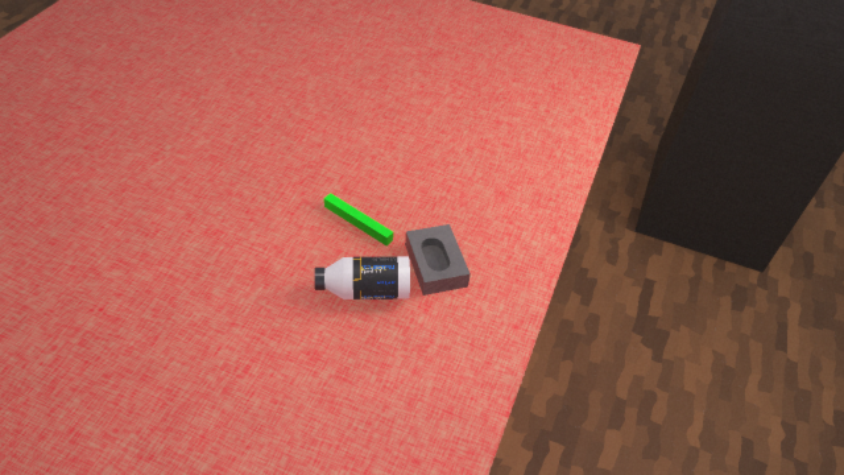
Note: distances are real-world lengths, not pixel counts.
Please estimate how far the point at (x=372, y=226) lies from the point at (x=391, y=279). 12.6 cm
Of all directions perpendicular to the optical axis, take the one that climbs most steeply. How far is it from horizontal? 42 deg
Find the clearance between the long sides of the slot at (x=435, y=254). 3.2 cm
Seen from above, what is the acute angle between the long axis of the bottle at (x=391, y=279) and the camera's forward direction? 83 deg
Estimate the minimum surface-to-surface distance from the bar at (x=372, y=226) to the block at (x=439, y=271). 1.9 cm
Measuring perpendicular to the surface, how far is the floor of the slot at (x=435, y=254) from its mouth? 1.5 cm
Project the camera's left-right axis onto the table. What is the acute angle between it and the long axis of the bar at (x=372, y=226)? 37 deg
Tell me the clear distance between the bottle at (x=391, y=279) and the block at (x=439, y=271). 1.2 cm
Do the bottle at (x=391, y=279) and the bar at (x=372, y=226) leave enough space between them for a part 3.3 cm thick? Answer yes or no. yes
